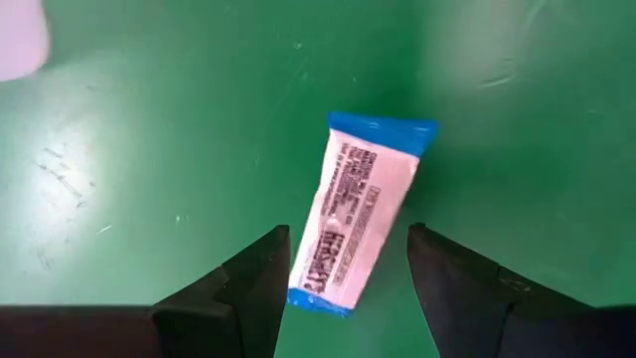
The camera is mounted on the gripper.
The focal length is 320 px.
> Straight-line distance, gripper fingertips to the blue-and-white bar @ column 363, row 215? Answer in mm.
Roughly 9 millimetres
